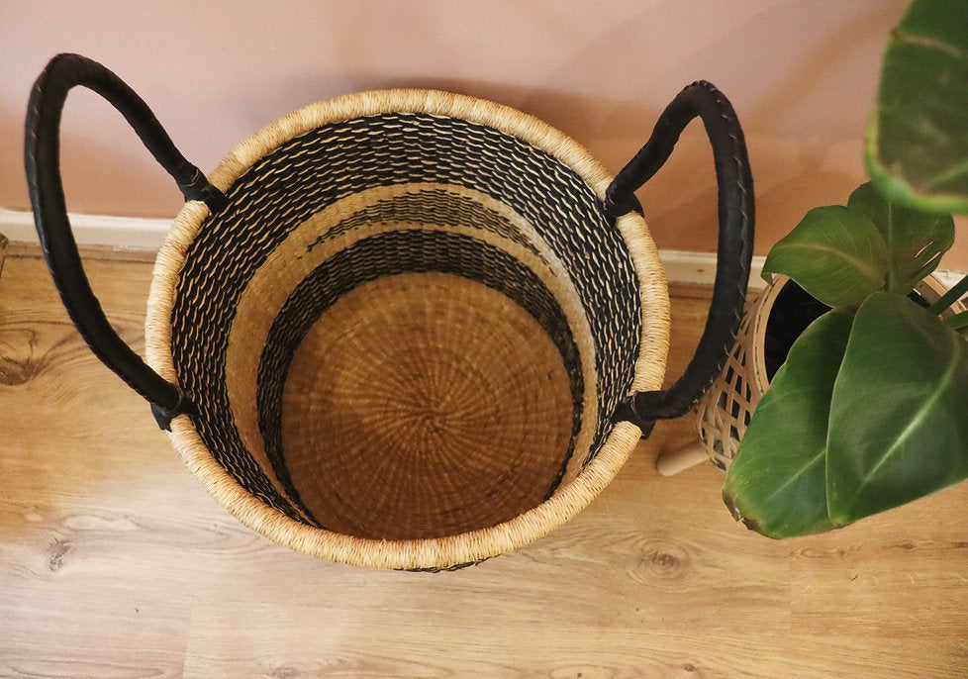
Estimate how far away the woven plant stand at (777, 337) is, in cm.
69.8
